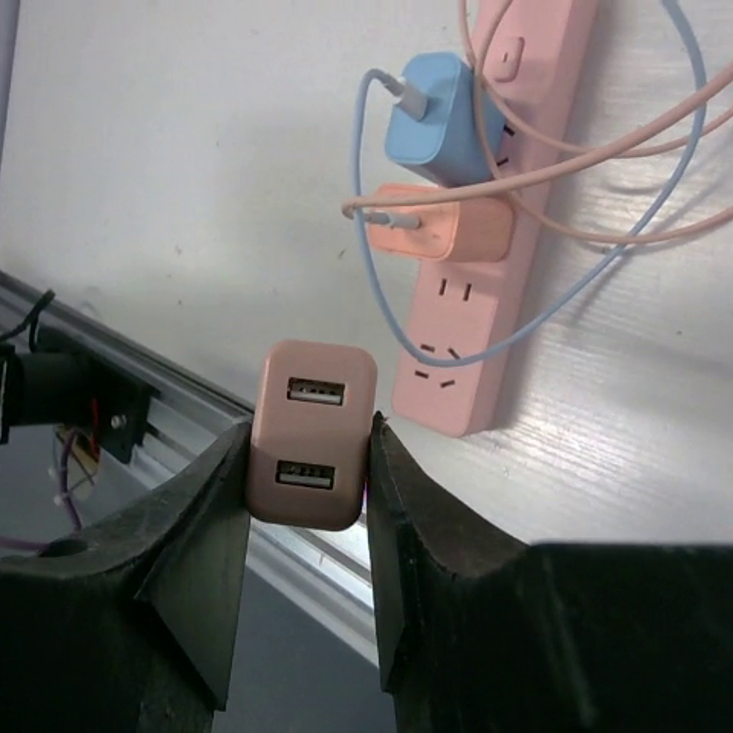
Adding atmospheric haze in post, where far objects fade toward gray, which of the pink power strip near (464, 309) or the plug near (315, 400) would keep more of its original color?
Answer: The plug
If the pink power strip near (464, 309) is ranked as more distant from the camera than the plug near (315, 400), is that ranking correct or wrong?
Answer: Correct
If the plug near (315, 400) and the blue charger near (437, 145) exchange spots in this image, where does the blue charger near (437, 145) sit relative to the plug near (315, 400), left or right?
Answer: Left
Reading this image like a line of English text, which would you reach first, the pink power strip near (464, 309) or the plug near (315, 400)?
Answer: The plug
